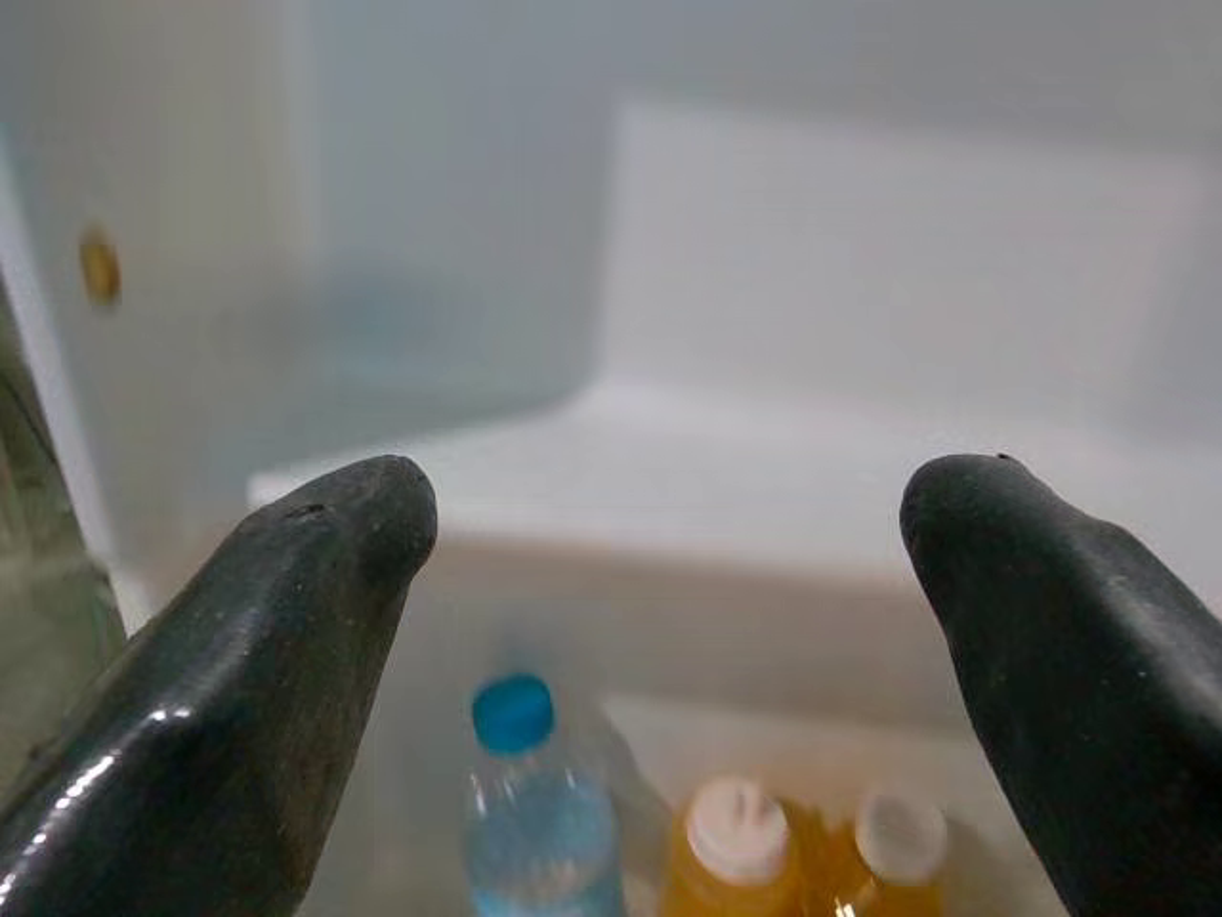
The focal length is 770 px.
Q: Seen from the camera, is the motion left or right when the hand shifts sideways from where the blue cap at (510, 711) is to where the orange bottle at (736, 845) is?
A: right
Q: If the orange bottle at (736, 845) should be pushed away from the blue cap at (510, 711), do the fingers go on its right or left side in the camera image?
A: left
